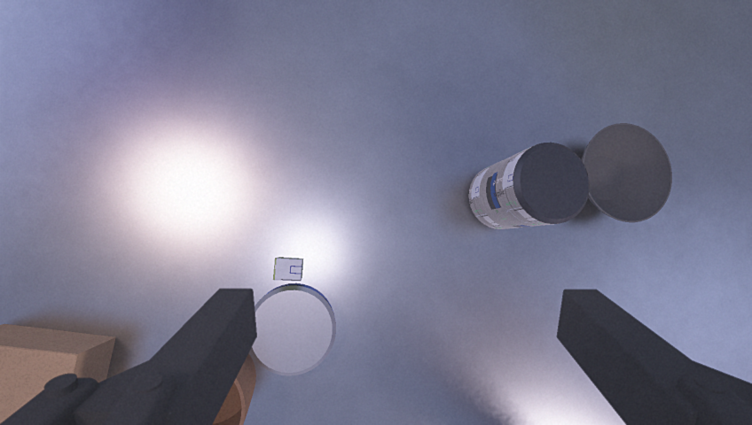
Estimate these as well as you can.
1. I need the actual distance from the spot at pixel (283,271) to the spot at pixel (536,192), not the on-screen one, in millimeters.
238
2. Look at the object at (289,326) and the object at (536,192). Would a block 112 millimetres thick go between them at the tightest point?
yes
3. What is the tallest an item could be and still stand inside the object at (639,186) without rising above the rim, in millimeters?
37
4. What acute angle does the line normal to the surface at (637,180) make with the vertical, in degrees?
48
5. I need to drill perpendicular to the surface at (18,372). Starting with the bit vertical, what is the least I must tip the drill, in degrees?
0
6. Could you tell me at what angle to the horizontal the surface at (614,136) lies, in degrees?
53
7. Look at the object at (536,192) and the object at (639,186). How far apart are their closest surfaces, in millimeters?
45
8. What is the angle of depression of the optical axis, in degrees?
80
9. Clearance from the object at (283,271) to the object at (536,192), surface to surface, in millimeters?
193
